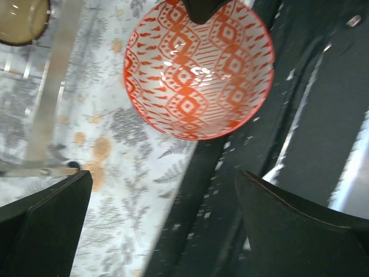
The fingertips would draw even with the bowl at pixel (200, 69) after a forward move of 12.5 centimetres.
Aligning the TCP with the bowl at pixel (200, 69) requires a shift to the right.
